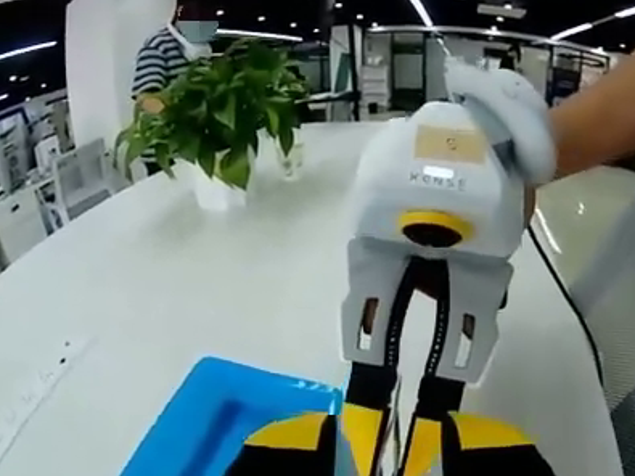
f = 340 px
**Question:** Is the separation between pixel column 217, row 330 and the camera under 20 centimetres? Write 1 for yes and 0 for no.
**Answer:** 0

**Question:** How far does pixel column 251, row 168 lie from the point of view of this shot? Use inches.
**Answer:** 24.0

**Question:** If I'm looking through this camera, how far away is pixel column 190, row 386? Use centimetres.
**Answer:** 23.2

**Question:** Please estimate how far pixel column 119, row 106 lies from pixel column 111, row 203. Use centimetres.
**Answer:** 215.6

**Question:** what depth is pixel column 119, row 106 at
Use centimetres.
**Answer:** 244.4

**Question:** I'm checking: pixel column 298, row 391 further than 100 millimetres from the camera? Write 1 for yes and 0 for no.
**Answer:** 1

